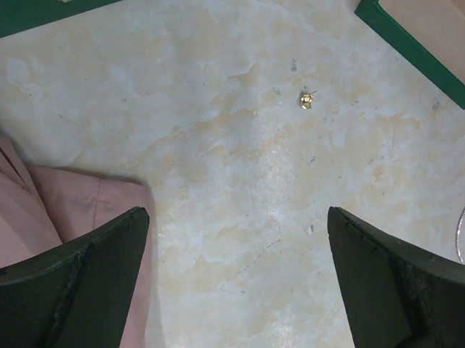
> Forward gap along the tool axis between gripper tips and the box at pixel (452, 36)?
20.4 centimeters
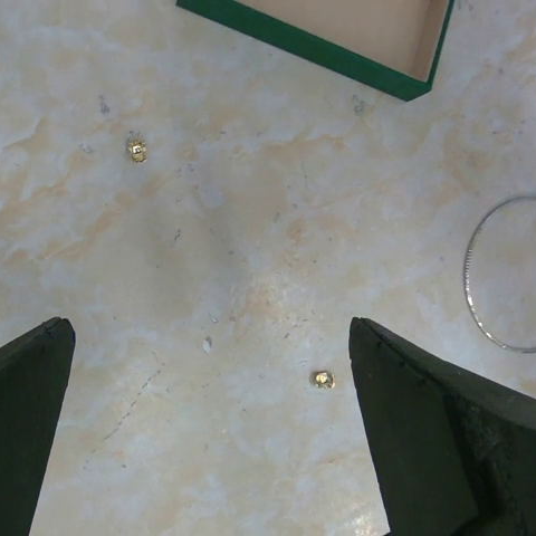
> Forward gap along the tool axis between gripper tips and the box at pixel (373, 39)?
21.6 centimeters
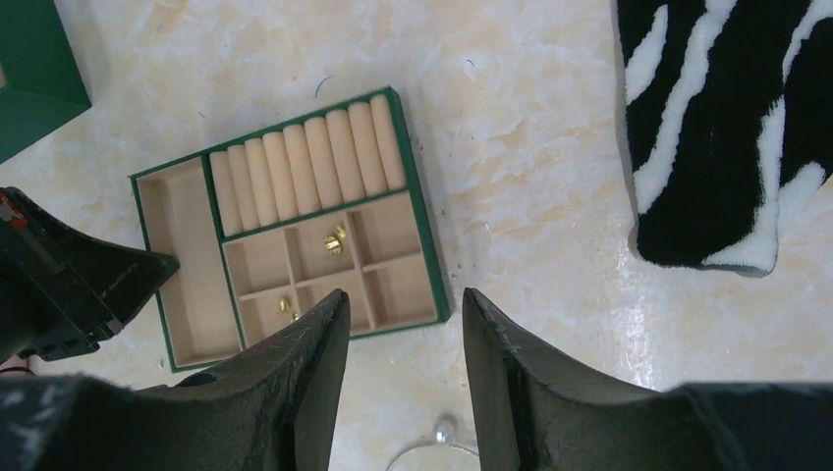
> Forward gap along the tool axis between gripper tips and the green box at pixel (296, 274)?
9.5 centimeters
